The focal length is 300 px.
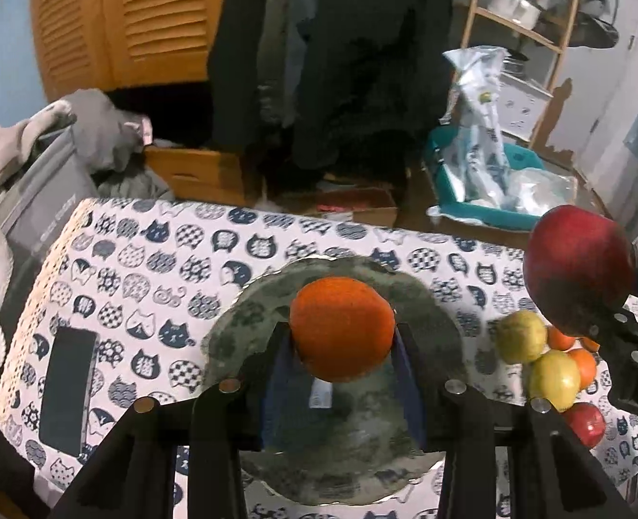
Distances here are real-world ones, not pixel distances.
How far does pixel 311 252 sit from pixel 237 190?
20.56 inches

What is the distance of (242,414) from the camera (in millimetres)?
71

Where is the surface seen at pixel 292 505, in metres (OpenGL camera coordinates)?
(-0.029, -0.224, -0.199)

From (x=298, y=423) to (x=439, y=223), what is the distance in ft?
1.420

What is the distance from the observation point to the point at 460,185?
0.556 metres

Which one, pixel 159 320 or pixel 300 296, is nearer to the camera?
pixel 300 296

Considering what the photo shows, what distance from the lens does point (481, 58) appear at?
38.9 cm

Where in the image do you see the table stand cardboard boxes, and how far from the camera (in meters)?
(362, 206), 0.751 meters

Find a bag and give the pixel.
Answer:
(30, 199)

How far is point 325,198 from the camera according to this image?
77.1 centimetres

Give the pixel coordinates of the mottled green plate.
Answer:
(419, 473)

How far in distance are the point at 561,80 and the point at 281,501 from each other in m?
1.973

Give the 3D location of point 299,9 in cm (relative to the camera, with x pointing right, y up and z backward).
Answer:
(-4.1, 40.4, -35.2)

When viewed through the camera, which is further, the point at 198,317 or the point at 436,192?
the point at 436,192

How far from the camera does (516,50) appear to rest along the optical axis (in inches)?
25.53

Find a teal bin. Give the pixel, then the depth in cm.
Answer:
(485, 213), 48.4 cm

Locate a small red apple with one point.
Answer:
(585, 425)

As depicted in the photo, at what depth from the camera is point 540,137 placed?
4.294 feet

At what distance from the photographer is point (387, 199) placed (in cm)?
74.7

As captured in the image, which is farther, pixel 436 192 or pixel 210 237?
pixel 436 192

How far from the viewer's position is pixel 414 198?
2.114 ft

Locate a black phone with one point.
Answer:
(66,391)

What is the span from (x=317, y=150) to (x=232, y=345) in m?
0.381
